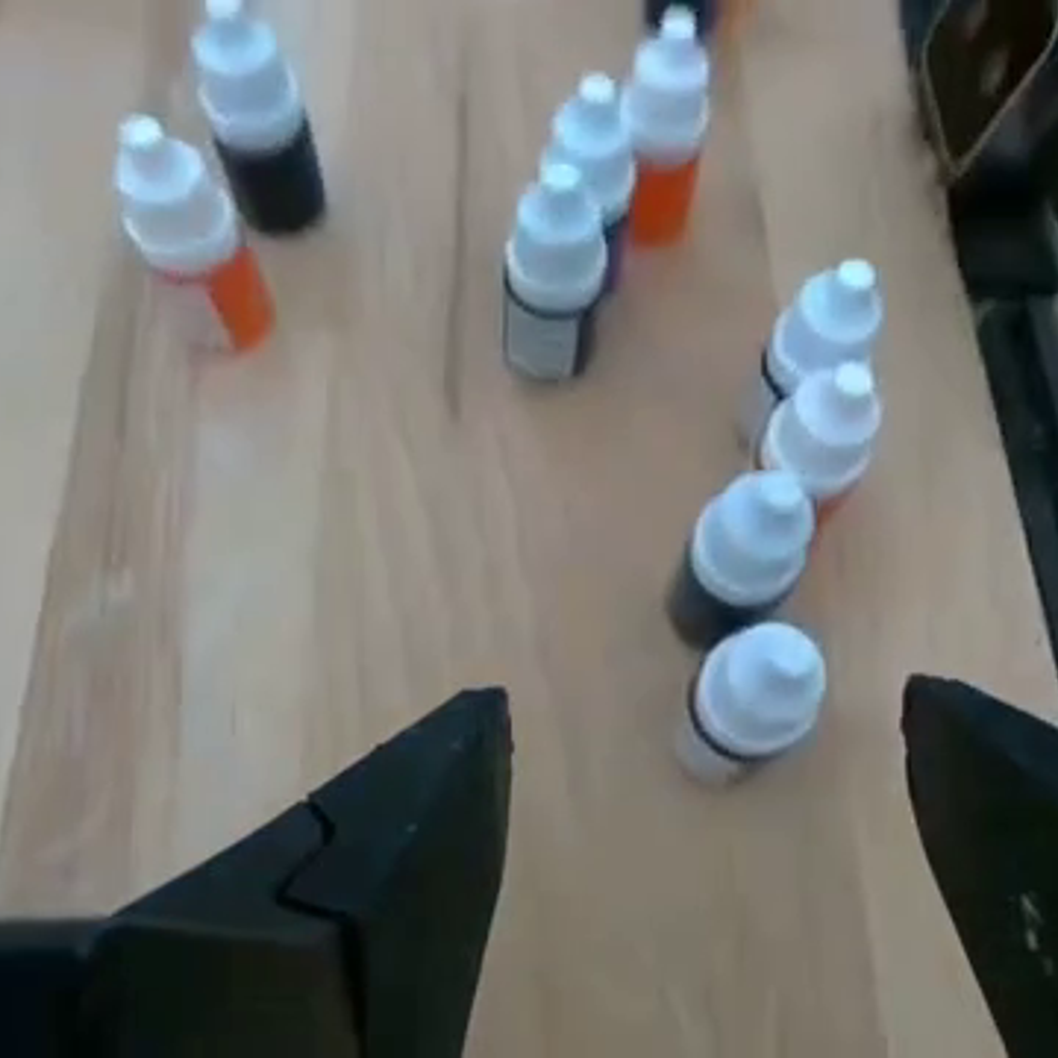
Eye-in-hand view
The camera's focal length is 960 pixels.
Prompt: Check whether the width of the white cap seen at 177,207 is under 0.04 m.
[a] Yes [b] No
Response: a

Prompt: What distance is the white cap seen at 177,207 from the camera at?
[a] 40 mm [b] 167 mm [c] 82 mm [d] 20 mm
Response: b

